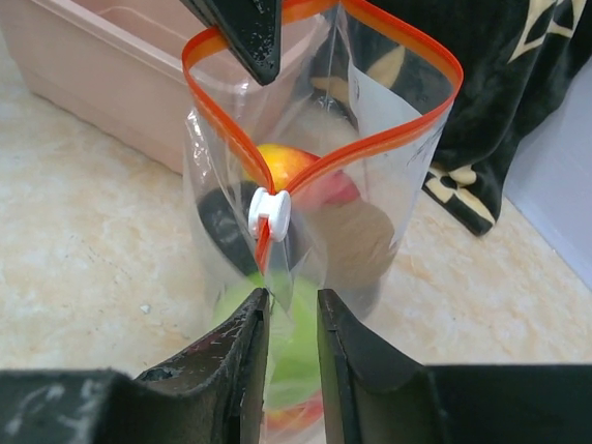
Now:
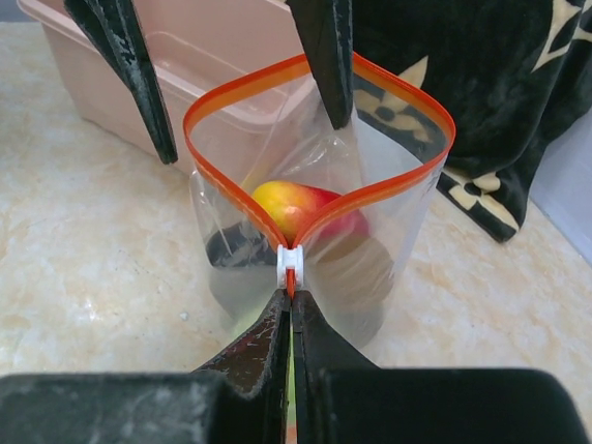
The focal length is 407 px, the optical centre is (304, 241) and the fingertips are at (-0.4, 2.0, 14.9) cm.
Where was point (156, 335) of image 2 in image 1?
[112, 330]
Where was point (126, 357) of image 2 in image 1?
[76, 354]
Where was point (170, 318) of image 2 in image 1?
[129, 310]
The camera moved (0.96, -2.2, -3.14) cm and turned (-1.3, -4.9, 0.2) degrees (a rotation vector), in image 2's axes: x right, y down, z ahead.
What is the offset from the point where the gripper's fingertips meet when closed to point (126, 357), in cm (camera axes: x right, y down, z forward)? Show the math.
Same point in image 1: (76, 354)
Lens distortion: small
Without the rotation = (76, 354) rotated by (1.3, 4.9, -0.2) degrees = (121, 340)
Parallax in y = 340 - 357 = -17 px
Pixels from centre = 340 - 241 = 99 px
Depth = (focal length * move down - pixels from centre * move ahead) / parallax = (407 * (-2.2) - 99 * (-3.14)) / (-17) = (-895.4 - (-310.86)) / (-17) = -584.54 / (-17) = 34.4 cm
Right of the camera = (x - centre x) * depth / focal length = (126 - 304) * 34.4 / 407 = -15.0 cm
Down from the camera = (y - centre y) * depth / focal length = (357 - 241) * 34.4 / 407 = 9.8 cm
From the fingertips = (right, down, depth) - fingertips = (-15.0, 9.8, 34.4) - (-0.4, 2.0, 14.9) = (-14.6, 7.8, 19.5) cm
Would the fingertips close on that exact spot? no
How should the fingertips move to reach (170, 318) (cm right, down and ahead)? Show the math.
Same point in image 1: (129, 310)
Lens distortion: small
Without the rotation = (129, 310) rotated by (1.3, 4.9, -0.2) degrees = (170, 299)
Parallax in y = 299 - 318 = -19 px
Pixels from centre = 299 - 241 = 58 px
Depth = (focal length * move down - pixels from centre * move ahead) / parallax = (407 * (-2.2) - 58 * (-3.14)) / (-19) = (-895.4 - (-182.12)) / (-19) = -713.28 / (-19) = 37.5 cm
Right of the camera = (x - centre x) * depth / focal length = (170 - 304) * 37.5 / 407 = -12.3 cm
Down from the camera = (y - centre y) * depth / focal length = (318 - 241) * 37.5 / 407 = 7.1 cm
From the fingertips = (right, down, depth) - fingertips = (-12.3, 7.1, 37.5) - (-0.4, 2.0, 14.9) = (-11.9, 5.1, 22.6) cm
Would the fingertips close on that exact spot? no
